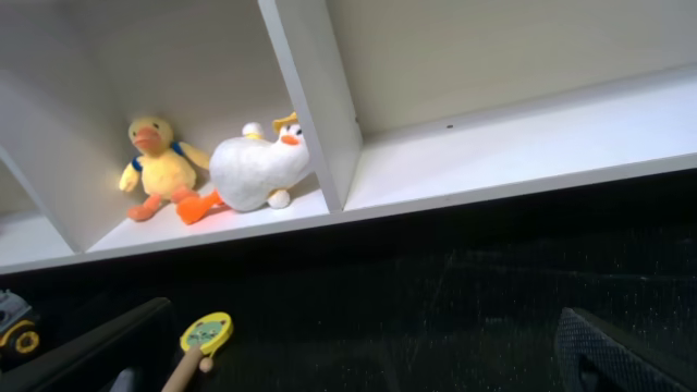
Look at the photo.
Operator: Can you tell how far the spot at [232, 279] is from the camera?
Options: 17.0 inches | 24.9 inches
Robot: 17.0 inches
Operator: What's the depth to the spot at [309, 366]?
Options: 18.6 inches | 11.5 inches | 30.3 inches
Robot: 11.5 inches
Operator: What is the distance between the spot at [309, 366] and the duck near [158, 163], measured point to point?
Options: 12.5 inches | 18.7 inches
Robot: 12.5 inches
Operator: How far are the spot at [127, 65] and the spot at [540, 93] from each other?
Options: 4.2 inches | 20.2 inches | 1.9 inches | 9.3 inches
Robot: 20.2 inches
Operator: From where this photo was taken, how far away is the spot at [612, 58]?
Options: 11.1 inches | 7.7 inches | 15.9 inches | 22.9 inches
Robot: 15.9 inches
